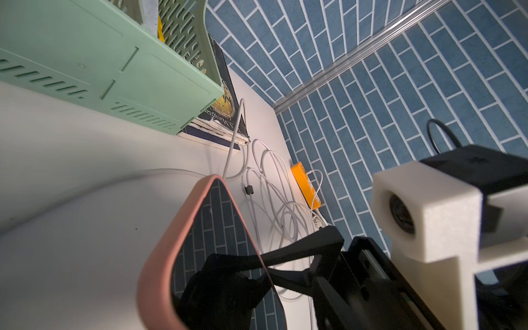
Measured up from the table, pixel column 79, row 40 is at 0.060 m.
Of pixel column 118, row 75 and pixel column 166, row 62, pixel column 118, row 75 is lower.
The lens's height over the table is 0.167 m.
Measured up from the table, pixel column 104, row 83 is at 0.035 m.
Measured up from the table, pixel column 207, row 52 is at 0.083 m.
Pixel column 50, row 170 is 0.000 m above the table.
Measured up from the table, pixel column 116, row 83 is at 0.040 m.
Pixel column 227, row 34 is 0.045 m above the table.
